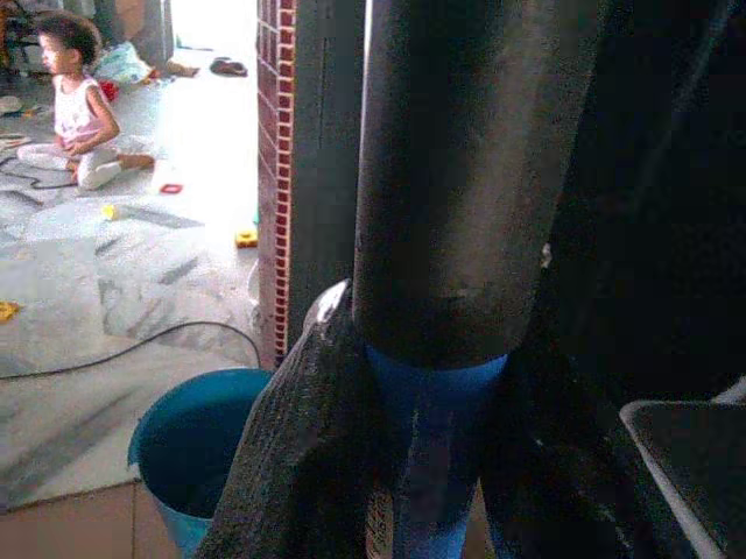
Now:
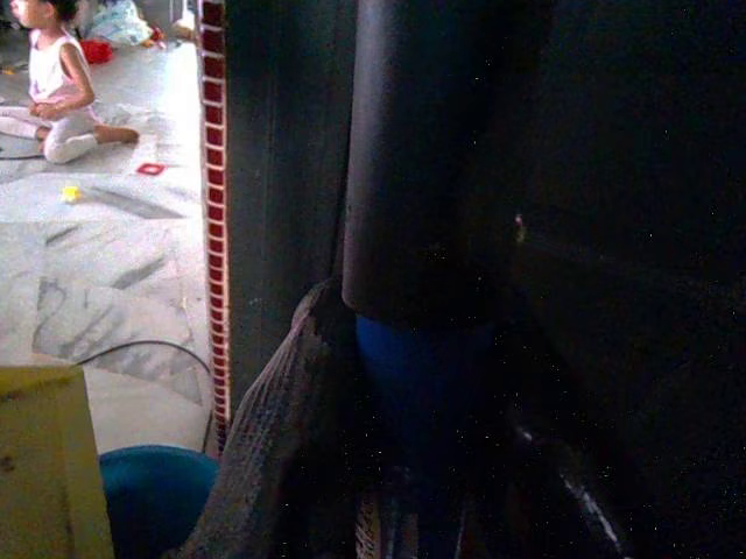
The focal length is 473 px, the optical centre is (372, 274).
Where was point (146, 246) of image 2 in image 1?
[181, 250]
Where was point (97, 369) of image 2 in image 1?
[160, 345]
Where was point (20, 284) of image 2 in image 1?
[82, 285]
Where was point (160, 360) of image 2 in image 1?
[209, 335]
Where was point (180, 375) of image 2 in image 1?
[228, 345]
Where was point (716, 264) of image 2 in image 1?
[613, 187]
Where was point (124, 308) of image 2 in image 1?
[172, 298]
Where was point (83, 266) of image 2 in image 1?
[131, 269]
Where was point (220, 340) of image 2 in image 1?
[284, 284]
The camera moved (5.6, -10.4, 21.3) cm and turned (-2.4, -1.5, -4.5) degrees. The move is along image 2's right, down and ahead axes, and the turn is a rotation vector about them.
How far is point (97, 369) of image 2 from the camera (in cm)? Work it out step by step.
Same point in image 1: (160, 345)
Lens distortion: small
With the camera's turn undone = (160, 345) rotated by (2.4, 1.5, 4.5) degrees = (172, 308)
Disparity in x = 172 - 97 = 75 px
Pixels from centre = 172 - 372 = -200 px
Depth = (focal length × move right - pixels from centre × move ahead) / disparity = (473 × 5.6 - (-200) × 21.3) / 75 = (2648.8 - (-4260)) / 75 = 6908.8 / 75 = 92.1 cm
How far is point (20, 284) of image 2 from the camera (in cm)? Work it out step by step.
Same point in image 1: (82, 285)
Lens distortion: small
With the camera's turn undone = (82, 285) rotated by (2.4, 1.5, 4.5) degrees = (99, 243)
Disparity in x = 99 - 20 = 79 px
Pixels from centre = 99 - 372 = -273 px
Depth = (focal length × move right - pixels from centre × move ahead) / disparity = (473 × 5.6 - (-273) × 21.3) / 79 = (2648.8 - (-5814.9)) / 79 = 8463.7 / 79 = 107.1 cm
